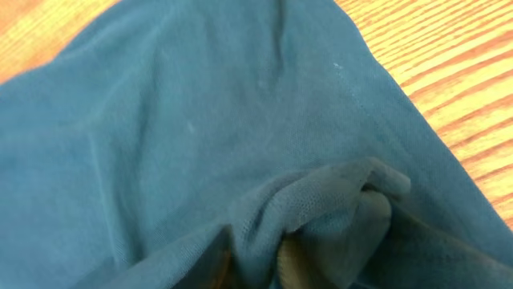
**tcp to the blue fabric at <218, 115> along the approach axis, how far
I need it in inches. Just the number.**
3.7

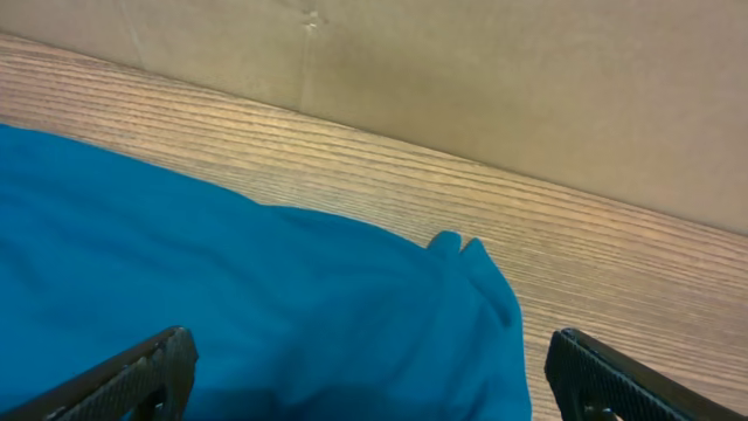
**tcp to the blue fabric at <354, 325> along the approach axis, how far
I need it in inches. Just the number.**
6.2

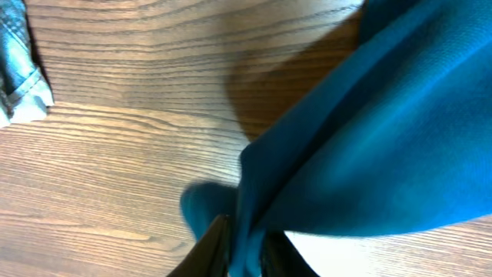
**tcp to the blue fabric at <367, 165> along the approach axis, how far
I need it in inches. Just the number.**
2.5

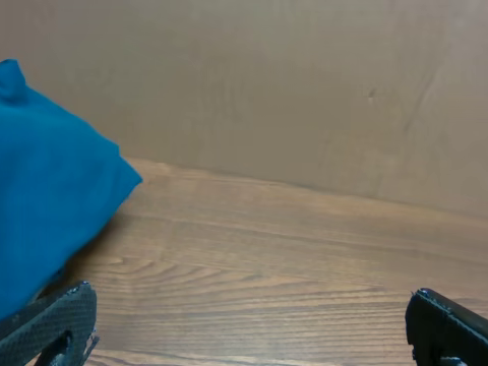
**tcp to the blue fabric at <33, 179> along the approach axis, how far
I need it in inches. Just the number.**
7.5

